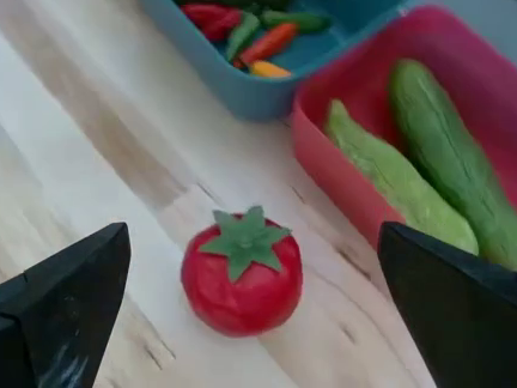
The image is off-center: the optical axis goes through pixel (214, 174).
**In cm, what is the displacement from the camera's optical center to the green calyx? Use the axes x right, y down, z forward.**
1.5, 3.3, 20.2

